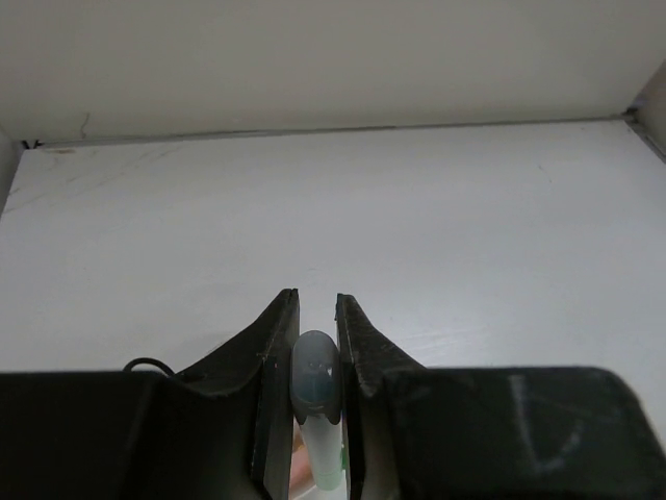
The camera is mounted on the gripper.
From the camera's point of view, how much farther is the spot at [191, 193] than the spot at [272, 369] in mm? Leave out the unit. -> 514
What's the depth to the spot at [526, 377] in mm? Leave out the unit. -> 34
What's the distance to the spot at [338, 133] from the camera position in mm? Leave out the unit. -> 710
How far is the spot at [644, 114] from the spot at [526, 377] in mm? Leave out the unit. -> 1087
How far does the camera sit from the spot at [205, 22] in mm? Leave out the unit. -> 548
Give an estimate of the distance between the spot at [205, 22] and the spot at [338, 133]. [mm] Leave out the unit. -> 265
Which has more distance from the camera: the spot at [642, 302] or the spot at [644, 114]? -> spot at [644, 114]
